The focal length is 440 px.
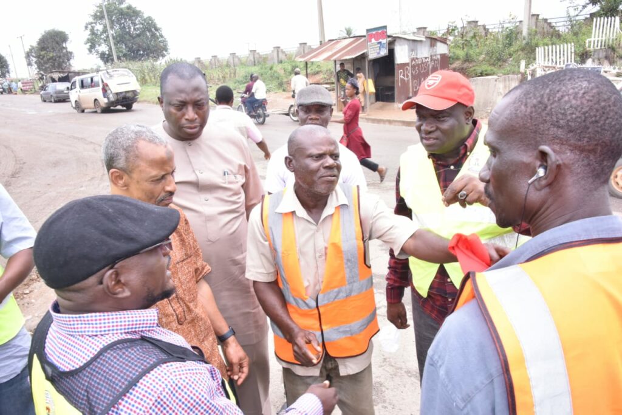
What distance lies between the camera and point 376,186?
7.47 m

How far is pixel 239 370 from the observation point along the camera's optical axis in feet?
7.20

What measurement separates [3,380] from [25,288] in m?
3.25

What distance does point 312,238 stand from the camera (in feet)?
6.66

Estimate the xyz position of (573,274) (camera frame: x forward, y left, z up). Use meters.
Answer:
(0.89, -0.54, -0.14)

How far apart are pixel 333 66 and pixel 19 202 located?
19328 millimetres

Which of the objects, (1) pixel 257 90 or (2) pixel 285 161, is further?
(1) pixel 257 90

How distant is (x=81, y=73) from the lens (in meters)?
37.6

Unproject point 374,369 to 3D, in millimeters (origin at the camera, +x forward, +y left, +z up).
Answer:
(3191, -465, -1188)

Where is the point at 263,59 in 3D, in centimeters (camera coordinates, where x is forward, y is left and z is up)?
(3309, 357, 1125)

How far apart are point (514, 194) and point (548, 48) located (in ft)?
51.1

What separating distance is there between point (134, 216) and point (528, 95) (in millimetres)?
1053

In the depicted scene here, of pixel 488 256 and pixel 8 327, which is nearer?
pixel 488 256

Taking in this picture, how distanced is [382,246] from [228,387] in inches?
149

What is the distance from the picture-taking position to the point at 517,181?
42.4 inches

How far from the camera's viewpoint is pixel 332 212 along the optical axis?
2.02 meters

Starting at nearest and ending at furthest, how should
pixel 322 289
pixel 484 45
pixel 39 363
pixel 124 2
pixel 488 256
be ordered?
pixel 39 363
pixel 488 256
pixel 322 289
pixel 484 45
pixel 124 2

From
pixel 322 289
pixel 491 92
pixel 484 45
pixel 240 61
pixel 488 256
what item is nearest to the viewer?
pixel 488 256

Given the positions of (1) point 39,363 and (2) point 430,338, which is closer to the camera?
(1) point 39,363

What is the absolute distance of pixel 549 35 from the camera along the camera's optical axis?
1834cm

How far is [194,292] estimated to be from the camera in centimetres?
204

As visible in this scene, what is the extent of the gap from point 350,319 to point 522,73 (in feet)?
45.7

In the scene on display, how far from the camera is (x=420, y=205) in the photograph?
2.11 m
